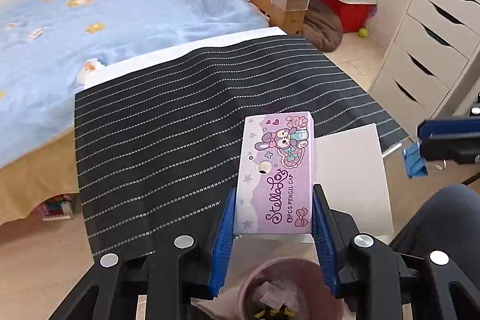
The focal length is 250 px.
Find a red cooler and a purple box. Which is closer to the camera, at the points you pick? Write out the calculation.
Red cooler: pixel (354, 9), depth ≈ 145.2 cm
Purple box: pixel (276, 165), depth ≈ 11.5 cm
Compare the depths: 11.5 < 145.2
Closer to the camera: purple box
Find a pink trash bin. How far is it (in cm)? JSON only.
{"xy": [317, 318], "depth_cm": 47.6}
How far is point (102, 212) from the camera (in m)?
0.209
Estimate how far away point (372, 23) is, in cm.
159.4
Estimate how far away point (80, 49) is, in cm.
48.3
